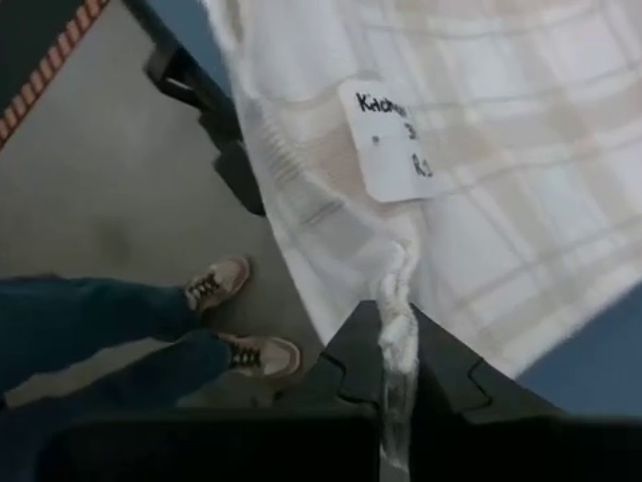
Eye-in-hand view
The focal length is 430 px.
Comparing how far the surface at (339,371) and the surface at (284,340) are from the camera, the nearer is the surface at (339,371).
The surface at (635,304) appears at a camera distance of twenty-two centimetres.
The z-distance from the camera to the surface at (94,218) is one hundred fifty-two centimetres.
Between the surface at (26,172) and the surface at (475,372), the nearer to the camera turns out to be the surface at (475,372).
